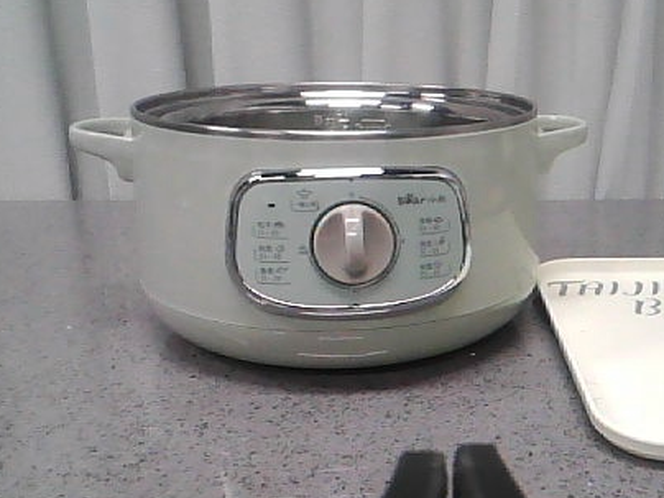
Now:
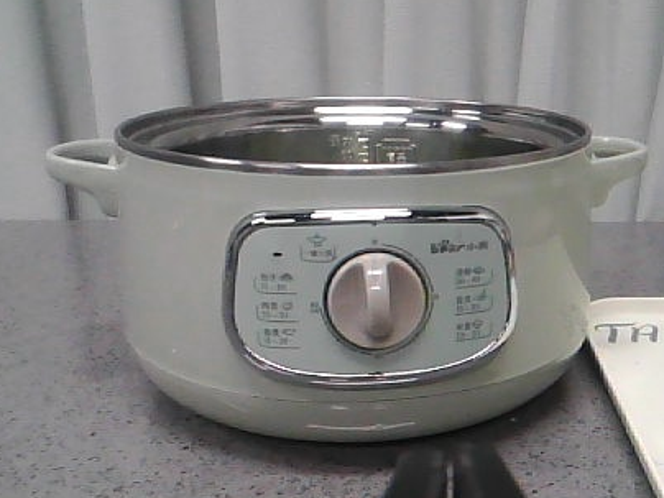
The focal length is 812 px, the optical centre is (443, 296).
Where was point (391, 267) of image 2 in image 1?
[366, 215]
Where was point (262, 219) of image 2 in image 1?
[258, 176]
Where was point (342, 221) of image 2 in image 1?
[325, 177]
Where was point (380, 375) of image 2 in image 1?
[357, 306]
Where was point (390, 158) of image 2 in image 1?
[366, 130]
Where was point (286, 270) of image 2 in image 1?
[279, 218]
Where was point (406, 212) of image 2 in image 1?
[378, 171]
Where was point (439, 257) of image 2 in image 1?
[405, 208]
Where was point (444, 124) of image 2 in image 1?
[414, 105]
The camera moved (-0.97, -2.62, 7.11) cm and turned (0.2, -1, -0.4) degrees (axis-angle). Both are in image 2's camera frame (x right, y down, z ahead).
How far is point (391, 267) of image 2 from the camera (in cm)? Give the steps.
In image 1: (366, 215)
Lens distortion: small
With the camera's turn undone = (366, 215) rotated by (-0.2, 1, 0.4) degrees = (381, 217)
Disparity in y = 217 - 267 = -50 px
Pixels from centre = 217 - 296 = -79 px
Depth = (focal length * move down - pixels from centre * move ahead) / disparity = (812 * (-2.62) - (-79) * 7.11) / (-50) = (-2127.44 - (-561.69)) / (-50) = -1565.75 / (-50) = 31.3 cm
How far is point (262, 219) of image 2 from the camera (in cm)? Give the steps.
In image 1: (258, 176)
Lens distortion: small
With the camera's turn undone = (258, 176) rotated by (-0.2, 1, 0.4) degrees = (274, 178)
Disparity in y = 178 - 219 = -41 px
Pixels from centre = 178 - 296 = -118 px
Depth = (focal length * move down - pixels from centre * move ahead) / disparity = (812 * (-2.62) - (-118) * 7.11) / (-41) = (-2127.44 - (-838.98)) / (-41) = -1288.46 / (-41) = 31.4 cm
